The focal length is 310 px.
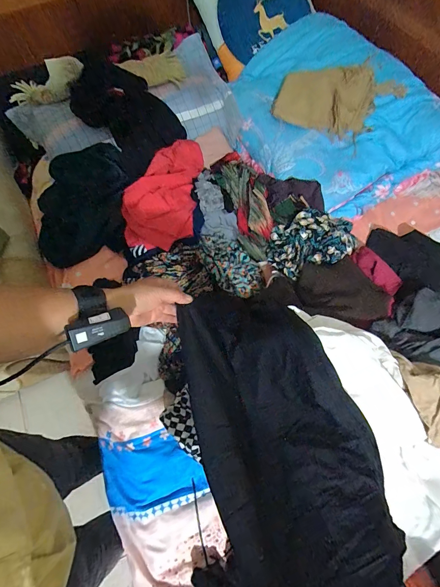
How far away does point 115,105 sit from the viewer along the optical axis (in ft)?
2.888

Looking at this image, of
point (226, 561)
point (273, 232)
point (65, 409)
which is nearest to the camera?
point (226, 561)

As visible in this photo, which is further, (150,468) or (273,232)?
(273,232)

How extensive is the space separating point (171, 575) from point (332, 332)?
539 mm

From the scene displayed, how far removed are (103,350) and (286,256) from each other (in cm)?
51.4

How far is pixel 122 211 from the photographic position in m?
0.849

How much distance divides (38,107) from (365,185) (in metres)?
0.997

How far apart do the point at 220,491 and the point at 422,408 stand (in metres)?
0.407

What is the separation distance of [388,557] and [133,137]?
3.754 ft

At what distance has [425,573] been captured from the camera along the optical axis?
1.854ft

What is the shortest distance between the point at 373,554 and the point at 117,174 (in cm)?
99.0

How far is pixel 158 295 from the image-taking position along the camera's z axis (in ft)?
1.510

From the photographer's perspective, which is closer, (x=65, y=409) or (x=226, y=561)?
(x=226, y=561)

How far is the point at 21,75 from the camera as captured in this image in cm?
93.5

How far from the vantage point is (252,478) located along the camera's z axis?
1.882 ft

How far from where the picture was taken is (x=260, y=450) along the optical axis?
1.923 feet

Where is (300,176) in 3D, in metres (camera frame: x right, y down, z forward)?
(0.221, -0.321, 0.826)

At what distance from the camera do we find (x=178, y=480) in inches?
26.47

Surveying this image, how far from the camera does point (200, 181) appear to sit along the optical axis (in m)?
0.865

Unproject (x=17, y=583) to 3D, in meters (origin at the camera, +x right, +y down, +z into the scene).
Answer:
(-0.147, 0.210, 0.246)

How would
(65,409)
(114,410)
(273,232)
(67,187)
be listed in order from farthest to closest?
(65,409) > (67,187) > (273,232) > (114,410)

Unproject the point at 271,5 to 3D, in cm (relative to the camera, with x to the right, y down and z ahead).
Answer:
(15.4, -86.0, 87.5)

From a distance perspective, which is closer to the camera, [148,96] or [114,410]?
[114,410]
